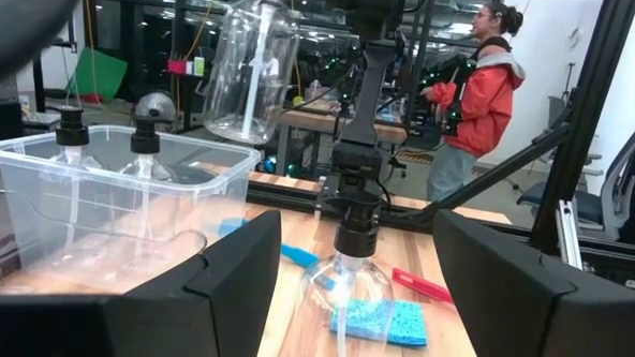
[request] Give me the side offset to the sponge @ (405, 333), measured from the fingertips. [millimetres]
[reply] 70 millimetres right or so.
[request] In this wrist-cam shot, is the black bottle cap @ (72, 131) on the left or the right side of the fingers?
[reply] Left for the black bottle cap @ (72, 131).
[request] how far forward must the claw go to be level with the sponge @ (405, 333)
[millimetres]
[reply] Still 185 millimetres.
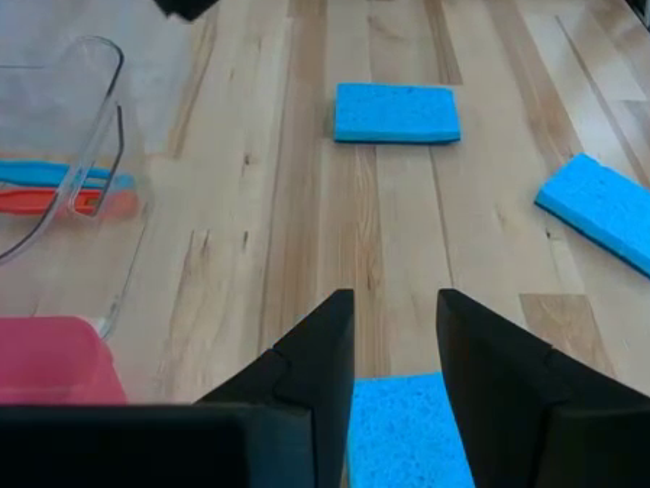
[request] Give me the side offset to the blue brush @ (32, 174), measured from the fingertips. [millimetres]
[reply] 229 millimetres left or so.
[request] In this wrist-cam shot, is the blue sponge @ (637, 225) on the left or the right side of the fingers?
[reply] Right for the blue sponge @ (637, 225).
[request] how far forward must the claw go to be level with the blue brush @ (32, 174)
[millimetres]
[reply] Still 210 millimetres.
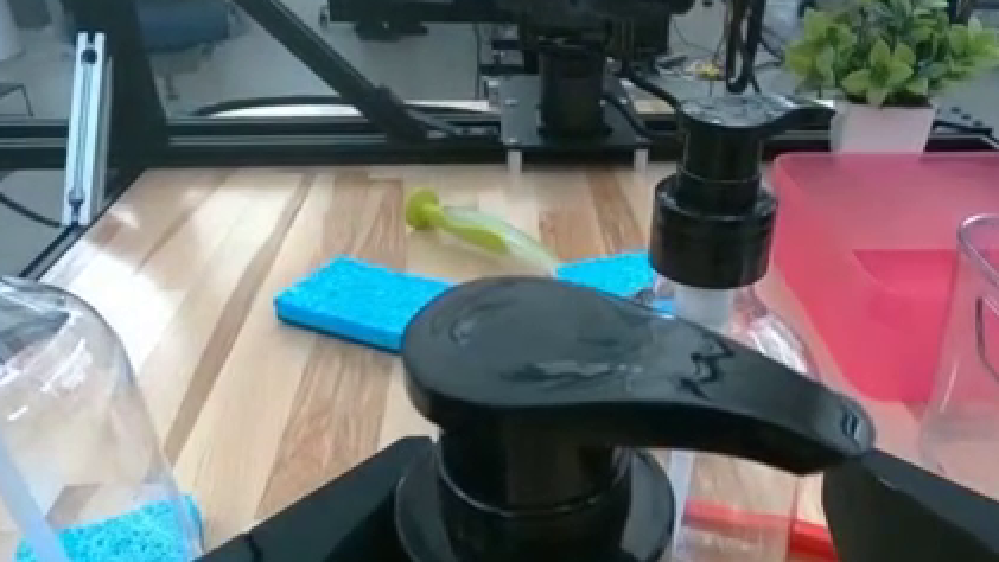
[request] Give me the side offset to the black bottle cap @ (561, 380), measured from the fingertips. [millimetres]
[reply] 10 millimetres left or so.
